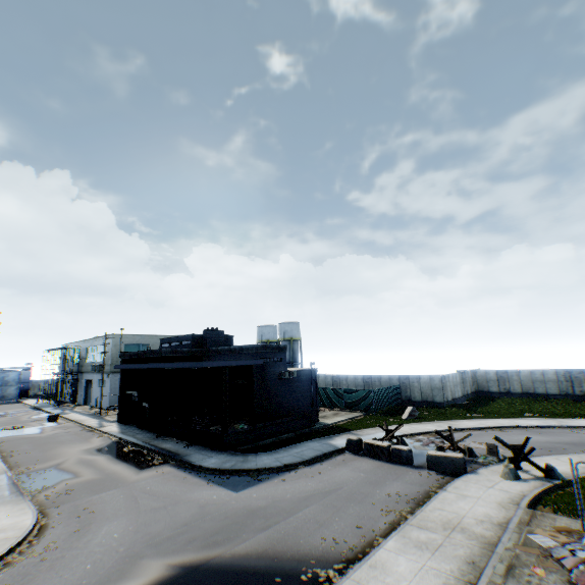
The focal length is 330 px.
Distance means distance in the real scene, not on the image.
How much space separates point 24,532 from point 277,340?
54.9 m

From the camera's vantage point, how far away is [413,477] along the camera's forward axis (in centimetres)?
1654

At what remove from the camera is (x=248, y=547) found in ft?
35.3

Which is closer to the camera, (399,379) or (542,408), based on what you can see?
(542,408)

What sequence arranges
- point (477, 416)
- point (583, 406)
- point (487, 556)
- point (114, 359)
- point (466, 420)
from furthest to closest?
1. point (114, 359)
2. point (583, 406)
3. point (477, 416)
4. point (466, 420)
5. point (487, 556)

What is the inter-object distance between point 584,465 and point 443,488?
8569 mm

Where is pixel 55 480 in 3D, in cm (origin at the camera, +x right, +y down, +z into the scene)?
(-1312, 1051, 1761)

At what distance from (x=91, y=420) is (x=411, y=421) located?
1321 inches

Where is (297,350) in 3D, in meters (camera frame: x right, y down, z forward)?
(0.75, 11.19, 60.99)

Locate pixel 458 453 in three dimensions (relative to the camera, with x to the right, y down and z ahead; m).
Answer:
(9.32, 9.19, 18.56)

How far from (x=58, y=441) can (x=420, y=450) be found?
2843 centimetres

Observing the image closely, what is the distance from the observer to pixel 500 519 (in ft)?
38.7

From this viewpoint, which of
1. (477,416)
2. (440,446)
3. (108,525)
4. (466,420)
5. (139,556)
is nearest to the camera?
(139,556)

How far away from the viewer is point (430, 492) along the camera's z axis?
14662mm

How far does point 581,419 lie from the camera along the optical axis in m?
27.8

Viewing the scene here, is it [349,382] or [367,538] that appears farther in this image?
[349,382]

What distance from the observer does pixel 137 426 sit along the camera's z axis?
3032cm

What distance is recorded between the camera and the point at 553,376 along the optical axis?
3923 cm

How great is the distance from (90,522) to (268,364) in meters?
15.9

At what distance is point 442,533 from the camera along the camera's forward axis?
432 inches

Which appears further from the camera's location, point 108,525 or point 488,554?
point 108,525

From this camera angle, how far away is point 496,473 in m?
16.2

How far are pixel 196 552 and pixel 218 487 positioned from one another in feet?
18.2
